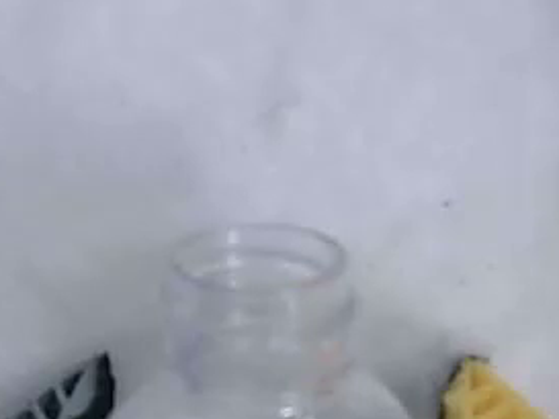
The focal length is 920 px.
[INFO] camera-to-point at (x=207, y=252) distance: 4.5 in.
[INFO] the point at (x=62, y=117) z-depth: 4.2 in.
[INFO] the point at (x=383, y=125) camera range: 4.3 in.
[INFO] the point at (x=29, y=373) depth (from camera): 4.6 in.
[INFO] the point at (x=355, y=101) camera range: 4.3 in.
